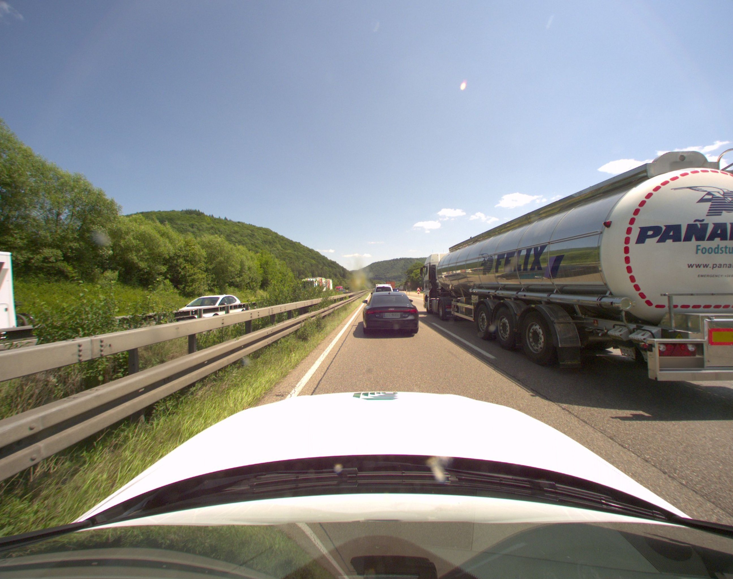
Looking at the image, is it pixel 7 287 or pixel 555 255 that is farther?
pixel 7 287

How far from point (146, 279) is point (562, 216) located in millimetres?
41239

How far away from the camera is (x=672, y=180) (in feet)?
11.3

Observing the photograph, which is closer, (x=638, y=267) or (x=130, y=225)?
(x=638, y=267)

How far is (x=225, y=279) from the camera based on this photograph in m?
46.5

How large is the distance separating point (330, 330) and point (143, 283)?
3456 centimetres

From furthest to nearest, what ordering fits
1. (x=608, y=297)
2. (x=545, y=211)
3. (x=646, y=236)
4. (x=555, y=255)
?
(x=545, y=211) → (x=555, y=255) → (x=608, y=297) → (x=646, y=236)

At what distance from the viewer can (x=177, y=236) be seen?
3848 cm

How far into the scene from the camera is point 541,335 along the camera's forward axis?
210 inches

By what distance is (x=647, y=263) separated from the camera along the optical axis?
343 centimetres

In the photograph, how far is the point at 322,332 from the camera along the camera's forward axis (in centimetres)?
869

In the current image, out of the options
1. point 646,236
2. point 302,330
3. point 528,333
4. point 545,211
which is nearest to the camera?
point 646,236

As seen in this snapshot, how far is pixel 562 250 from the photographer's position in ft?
15.8

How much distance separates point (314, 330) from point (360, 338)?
4.65ft

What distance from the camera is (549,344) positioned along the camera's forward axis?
5.02m

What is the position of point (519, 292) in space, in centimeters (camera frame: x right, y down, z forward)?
(336, 10, 623)

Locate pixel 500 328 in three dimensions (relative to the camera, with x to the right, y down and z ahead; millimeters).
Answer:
(3243, 1019, 6884)

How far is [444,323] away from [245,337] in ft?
28.2

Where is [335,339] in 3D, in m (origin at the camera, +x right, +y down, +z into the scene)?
(-1.08, 1.51, 8.21)

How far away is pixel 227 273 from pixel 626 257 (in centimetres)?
4928

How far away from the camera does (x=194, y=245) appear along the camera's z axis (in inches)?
1504

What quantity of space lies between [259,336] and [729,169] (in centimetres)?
715

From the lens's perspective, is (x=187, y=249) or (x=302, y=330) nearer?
(x=302, y=330)
